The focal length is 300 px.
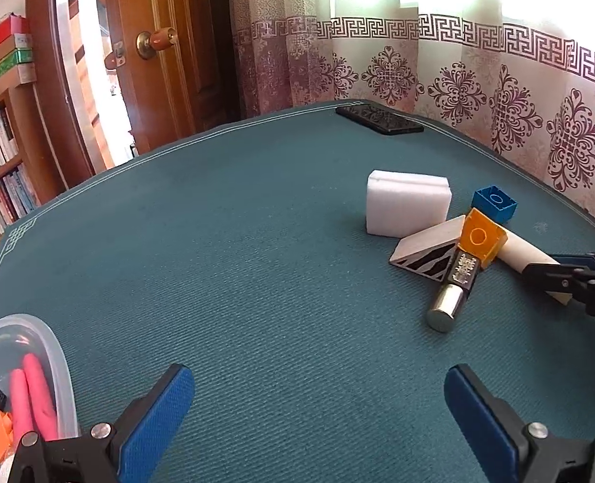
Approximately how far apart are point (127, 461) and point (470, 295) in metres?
0.199

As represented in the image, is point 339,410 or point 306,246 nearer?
point 339,410

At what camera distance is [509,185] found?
28.4 centimetres

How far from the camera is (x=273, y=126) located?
1.511ft

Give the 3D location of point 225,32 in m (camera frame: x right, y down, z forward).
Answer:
(-0.251, -0.716, 0.807)

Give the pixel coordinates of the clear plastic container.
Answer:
[55, 352]

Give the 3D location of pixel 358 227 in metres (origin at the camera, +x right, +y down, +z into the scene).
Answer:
(0.048, -0.011, 0.234)

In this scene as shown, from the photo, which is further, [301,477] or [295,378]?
[295,378]

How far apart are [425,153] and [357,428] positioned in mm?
334

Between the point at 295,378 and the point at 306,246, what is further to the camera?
the point at 306,246

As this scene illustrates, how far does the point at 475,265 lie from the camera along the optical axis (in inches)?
6.53

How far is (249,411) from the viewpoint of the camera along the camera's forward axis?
0.128 m

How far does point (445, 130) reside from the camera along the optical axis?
0.419 m

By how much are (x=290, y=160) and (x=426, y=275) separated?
0.221 meters

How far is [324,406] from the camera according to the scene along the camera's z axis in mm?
127

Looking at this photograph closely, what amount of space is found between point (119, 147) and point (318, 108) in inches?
101.27

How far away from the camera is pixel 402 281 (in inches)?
7.33

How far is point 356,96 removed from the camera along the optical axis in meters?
0.602
